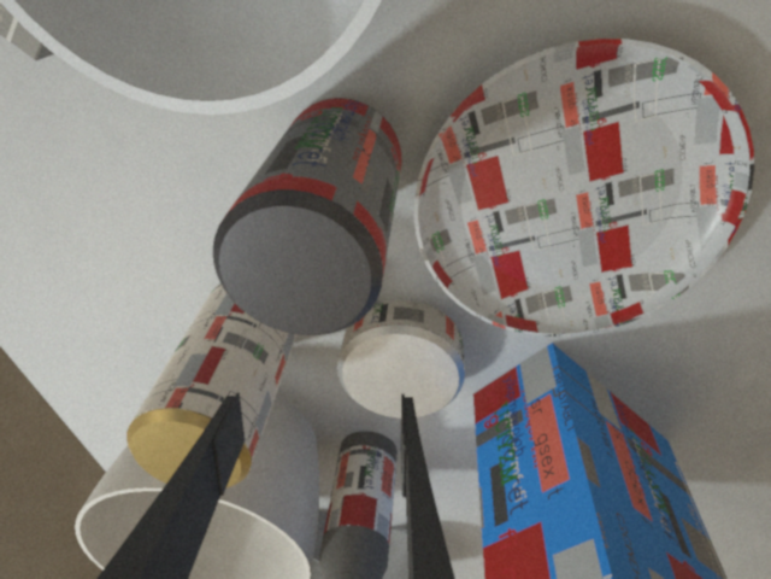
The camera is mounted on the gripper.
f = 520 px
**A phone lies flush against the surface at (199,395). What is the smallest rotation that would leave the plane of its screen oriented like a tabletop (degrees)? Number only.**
90

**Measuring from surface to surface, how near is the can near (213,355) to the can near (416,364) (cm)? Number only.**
3.2

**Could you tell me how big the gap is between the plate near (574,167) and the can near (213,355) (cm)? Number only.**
10.1

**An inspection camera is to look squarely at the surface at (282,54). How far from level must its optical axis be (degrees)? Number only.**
23

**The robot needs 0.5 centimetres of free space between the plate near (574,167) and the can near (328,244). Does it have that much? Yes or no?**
yes

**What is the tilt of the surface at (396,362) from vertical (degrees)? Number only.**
90

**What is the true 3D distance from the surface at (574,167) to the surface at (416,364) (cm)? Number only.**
15.1

